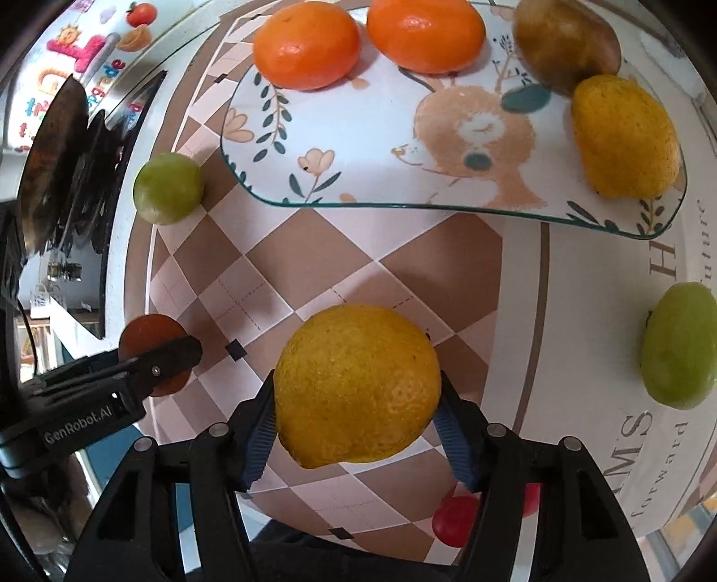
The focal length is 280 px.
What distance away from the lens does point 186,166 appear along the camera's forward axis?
0.140 metres

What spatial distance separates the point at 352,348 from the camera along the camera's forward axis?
0.090 metres

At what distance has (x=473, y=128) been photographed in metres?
0.108

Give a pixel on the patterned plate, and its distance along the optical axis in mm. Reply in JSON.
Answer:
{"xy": [381, 148], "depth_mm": 122}

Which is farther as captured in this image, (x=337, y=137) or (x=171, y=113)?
(x=171, y=113)

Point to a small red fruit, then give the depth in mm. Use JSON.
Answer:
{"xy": [455, 519], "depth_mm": 101}

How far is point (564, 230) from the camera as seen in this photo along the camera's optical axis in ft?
0.337

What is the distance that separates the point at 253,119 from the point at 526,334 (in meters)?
0.195

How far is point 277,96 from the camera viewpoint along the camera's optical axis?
0.452ft

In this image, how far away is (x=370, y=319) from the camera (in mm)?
98

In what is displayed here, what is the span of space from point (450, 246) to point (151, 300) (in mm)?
239

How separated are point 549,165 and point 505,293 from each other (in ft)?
0.222

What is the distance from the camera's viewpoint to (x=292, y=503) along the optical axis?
15.4 centimetres

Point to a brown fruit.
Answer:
(564, 43)

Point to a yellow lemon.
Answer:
(625, 136)

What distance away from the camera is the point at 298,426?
0.086 m

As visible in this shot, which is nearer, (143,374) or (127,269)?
(143,374)

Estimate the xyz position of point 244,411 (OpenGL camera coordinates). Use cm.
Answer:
(-3.9, -3.8, -8.6)

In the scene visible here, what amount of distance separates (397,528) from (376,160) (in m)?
0.212

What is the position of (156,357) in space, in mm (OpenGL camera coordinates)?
(-101, -27, -111)
